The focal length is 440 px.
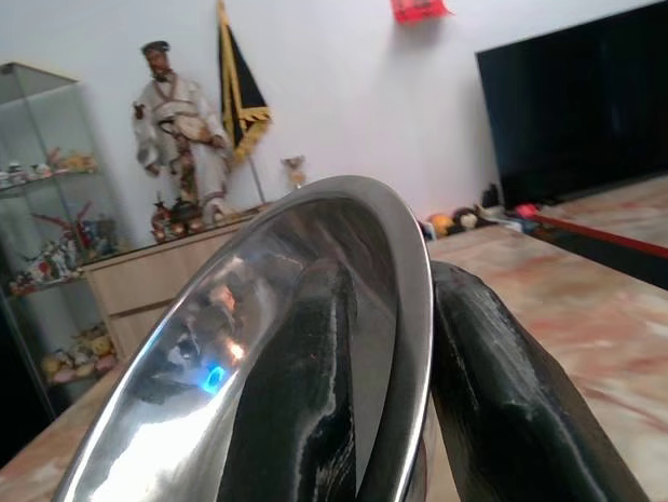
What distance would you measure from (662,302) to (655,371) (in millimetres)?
168

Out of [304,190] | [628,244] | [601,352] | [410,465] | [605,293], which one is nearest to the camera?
[410,465]

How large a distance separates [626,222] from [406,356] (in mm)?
1038

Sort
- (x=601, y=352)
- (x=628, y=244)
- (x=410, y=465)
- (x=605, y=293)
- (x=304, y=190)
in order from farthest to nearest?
1. (x=628, y=244)
2. (x=605, y=293)
3. (x=601, y=352)
4. (x=304, y=190)
5. (x=410, y=465)

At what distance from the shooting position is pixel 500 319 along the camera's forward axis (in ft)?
0.23

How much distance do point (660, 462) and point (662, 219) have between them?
76.2cm

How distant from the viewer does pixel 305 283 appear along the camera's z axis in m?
0.08

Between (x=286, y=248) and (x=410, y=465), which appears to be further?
(x=286, y=248)

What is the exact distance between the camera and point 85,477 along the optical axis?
164mm

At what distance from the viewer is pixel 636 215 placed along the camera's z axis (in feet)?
3.13

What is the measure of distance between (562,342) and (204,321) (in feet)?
1.45

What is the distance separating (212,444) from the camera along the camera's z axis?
0.18 m

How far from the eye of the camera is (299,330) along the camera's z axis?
0.229 feet

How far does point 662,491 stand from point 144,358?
0.33m

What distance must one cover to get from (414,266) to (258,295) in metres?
0.12

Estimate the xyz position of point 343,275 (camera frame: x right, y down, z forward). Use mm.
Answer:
(2, 5, 84)

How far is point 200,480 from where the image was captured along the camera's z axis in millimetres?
172

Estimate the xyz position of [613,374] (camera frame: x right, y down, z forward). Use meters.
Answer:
(0.266, 0.117, 0.415)

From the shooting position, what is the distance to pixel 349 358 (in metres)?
0.07

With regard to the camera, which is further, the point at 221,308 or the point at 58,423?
the point at 58,423

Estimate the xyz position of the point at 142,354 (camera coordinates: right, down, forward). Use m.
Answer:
(-0.085, 0.046, 0.194)

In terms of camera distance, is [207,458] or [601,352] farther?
[601,352]

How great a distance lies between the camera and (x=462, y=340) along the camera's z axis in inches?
2.70
